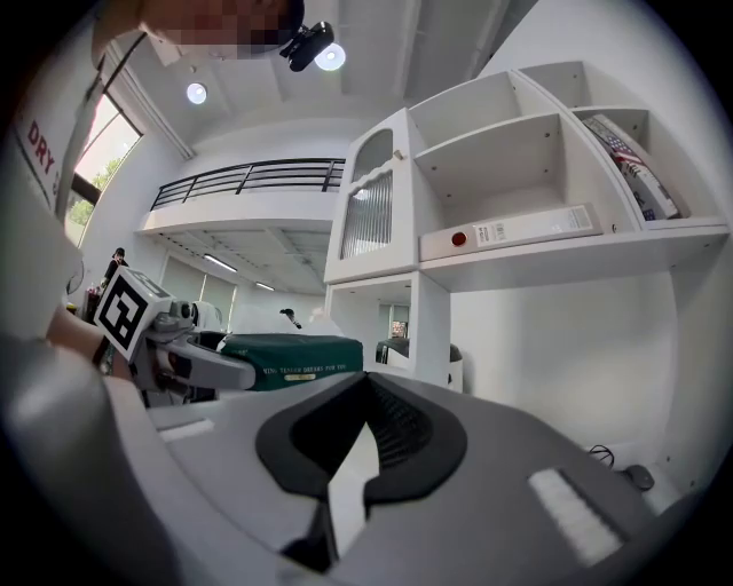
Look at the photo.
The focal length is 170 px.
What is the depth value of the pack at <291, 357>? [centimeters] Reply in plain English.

The range from the camera to the pack at <291, 357> is 15.7 cm.

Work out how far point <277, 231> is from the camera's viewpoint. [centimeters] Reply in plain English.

Point <277, 231> is at a depth of 261.9 cm.

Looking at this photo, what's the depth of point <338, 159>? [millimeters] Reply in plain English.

The depth of point <338, 159> is 2445 mm.

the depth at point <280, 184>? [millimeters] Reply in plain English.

Point <280, 184> is at a depth of 2343 mm.

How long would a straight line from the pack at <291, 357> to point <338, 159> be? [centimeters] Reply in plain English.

A straight line from the pack at <291, 357> to point <338, 159> would be 320.4 cm long.

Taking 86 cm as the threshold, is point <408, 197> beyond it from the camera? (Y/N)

N

